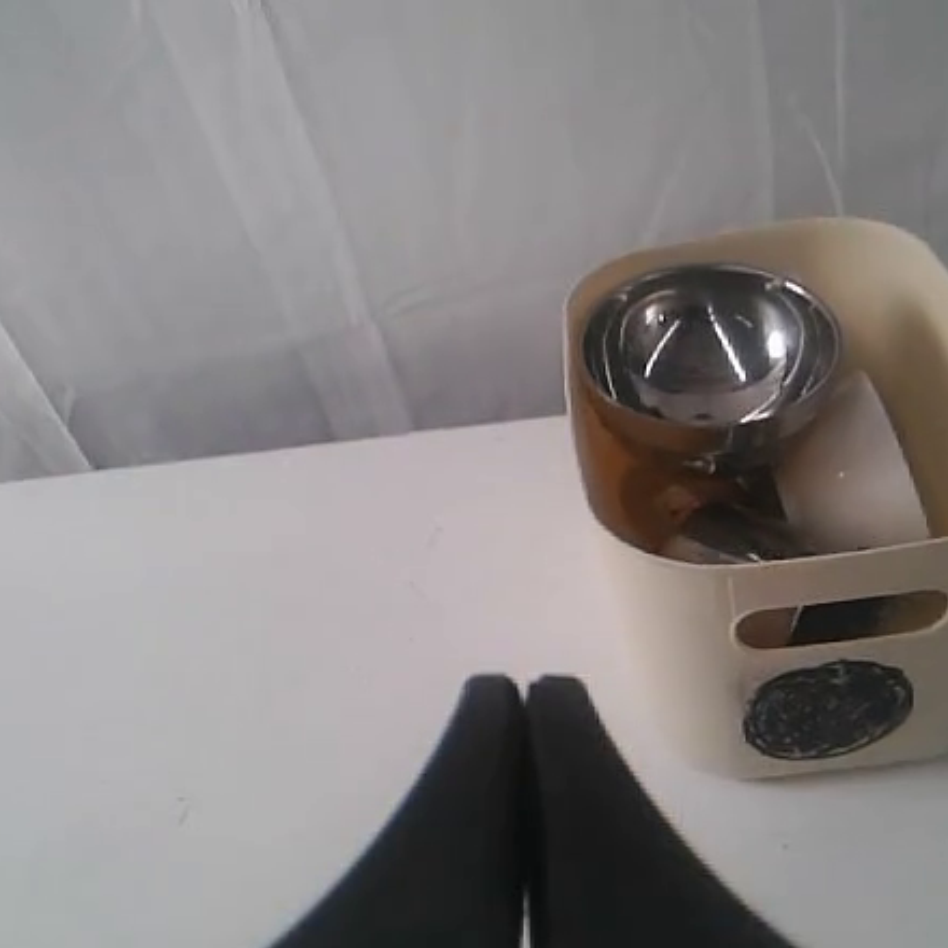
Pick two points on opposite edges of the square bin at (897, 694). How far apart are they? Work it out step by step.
Real span ≈ 26.9 cm
Edges: (772, 225), (880, 763)
Span in the image = √((880 - 772)² + (763 - 225)²) = 549 px
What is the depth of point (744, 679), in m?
0.41
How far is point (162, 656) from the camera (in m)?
0.60
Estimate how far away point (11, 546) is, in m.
0.71
